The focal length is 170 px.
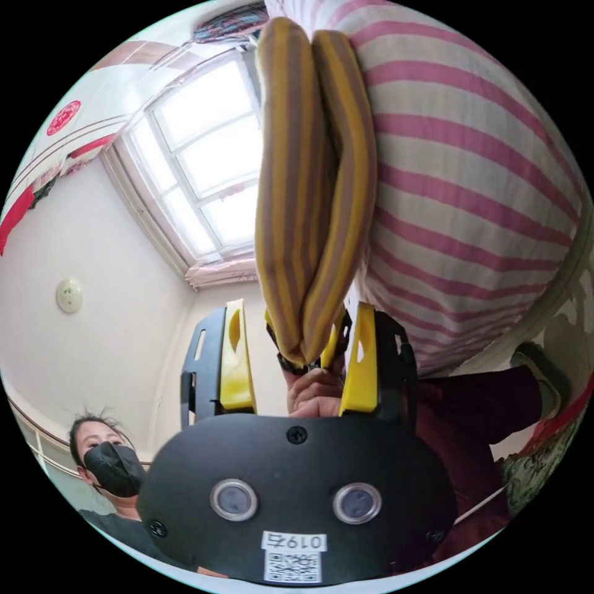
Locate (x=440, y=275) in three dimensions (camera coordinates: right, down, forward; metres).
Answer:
(0.116, -0.021, 0.113)

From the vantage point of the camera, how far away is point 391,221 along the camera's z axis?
4.60 inches

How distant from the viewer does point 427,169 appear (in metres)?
0.07

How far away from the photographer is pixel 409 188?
86mm

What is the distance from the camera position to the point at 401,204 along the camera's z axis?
0.10m

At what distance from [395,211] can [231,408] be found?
15.6 centimetres

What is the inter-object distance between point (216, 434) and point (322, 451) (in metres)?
0.03

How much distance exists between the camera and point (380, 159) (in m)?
0.09

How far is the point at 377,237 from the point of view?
0.14 metres

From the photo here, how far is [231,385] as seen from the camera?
0.07 m

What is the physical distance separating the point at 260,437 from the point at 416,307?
0.19 meters

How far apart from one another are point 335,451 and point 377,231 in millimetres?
155

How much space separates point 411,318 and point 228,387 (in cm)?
20.0

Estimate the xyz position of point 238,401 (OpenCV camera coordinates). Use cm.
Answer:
(-2.5, 4.1, 6.1)

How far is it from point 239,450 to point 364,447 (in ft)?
0.13

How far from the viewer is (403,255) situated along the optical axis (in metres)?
0.13

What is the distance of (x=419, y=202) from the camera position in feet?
0.29

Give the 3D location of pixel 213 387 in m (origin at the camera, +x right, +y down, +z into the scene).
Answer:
(-0.037, 0.037, 0.064)
